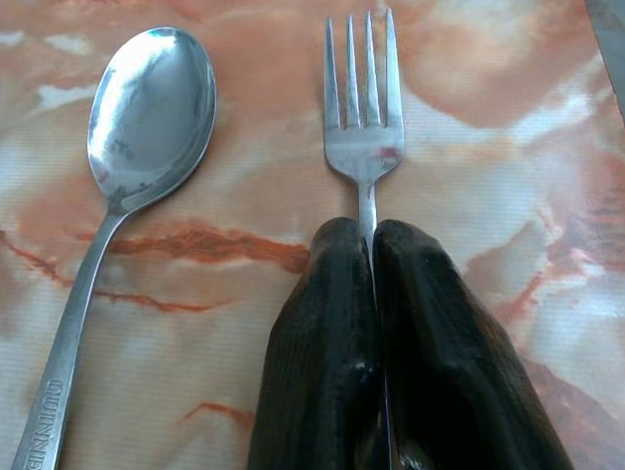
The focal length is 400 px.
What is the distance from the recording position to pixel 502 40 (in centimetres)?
13.1

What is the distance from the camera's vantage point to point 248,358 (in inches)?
3.98

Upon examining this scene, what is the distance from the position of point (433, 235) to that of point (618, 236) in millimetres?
47

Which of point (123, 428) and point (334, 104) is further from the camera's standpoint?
point (334, 104)

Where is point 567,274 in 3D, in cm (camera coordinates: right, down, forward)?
(6.4, 1.0, 9.9)

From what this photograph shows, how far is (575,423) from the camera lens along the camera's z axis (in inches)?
3.40

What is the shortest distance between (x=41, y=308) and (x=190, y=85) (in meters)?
0.08

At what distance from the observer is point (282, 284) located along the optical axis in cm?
10.7

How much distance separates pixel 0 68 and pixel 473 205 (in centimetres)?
18.9

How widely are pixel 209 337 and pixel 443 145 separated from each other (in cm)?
8.6

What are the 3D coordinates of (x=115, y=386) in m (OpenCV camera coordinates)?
(-0.051, 0.039, 0.102)

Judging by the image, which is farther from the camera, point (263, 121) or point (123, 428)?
point (263, 121)

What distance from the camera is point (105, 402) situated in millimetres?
101

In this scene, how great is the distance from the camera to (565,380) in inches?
3.54

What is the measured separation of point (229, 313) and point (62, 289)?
5.2cm

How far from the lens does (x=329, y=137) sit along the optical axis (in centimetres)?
12.2

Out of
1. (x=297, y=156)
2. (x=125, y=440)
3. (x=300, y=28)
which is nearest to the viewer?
(x=125, y=440)

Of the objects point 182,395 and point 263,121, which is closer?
point 182,395

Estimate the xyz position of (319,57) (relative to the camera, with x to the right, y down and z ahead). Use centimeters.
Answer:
(0.2, -6.2, 13.8)

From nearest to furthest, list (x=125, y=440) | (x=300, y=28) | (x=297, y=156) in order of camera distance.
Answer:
(x=125, y=440), (x=297, y=156), (x=300, y=28)

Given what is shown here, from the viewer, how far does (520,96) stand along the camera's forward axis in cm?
12.2

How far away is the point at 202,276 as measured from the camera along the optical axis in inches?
4.38

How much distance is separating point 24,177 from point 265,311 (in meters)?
0.10
